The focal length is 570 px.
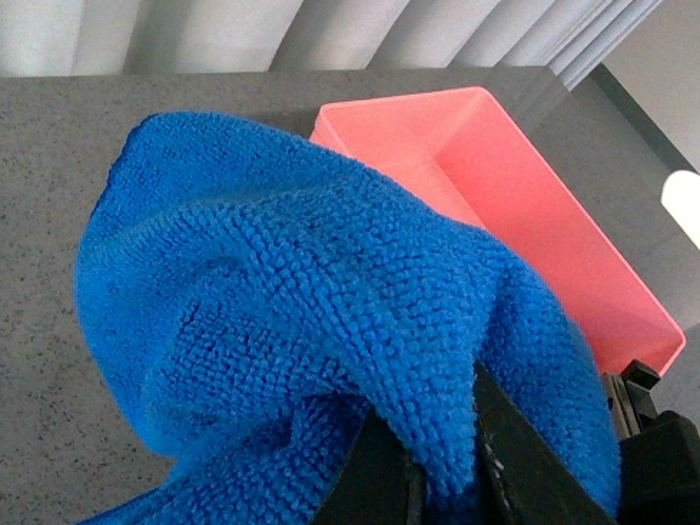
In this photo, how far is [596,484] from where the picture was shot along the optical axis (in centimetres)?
9.6

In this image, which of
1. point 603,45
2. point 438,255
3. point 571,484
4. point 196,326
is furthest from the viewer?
point 603,45

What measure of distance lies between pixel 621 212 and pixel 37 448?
0.852m

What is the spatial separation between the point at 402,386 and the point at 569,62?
1215 millimetres

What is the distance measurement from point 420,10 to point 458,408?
2.429ft

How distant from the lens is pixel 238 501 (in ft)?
0.295

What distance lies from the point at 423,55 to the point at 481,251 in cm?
77.2

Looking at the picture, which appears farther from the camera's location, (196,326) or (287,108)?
(287,108)

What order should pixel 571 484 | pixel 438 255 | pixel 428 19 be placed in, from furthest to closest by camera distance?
pixel 428 19, pixel 438 255, pixel 571 484

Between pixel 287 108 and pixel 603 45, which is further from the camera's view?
pixel 603 45

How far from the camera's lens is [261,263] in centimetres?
8.8

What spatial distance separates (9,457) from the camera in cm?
31.7

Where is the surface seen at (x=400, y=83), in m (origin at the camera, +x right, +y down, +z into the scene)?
(0.067, -0.239, 0.755)

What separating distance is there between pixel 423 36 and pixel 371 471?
790 millimetres

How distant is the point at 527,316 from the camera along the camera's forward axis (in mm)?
112

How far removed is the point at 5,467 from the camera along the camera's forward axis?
12.35 inches

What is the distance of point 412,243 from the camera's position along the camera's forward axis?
0.086 m

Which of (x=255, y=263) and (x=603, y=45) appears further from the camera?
(x=603, y=45)

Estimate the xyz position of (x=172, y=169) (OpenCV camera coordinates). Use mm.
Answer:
(-42, -22, 137)

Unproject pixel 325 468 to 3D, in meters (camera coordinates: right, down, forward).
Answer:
(-0.004, 0.031, 0.086)

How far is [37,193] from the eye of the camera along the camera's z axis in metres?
0.412

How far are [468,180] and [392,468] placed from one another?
617 millimetres

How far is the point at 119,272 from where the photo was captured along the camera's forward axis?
0.401 ft
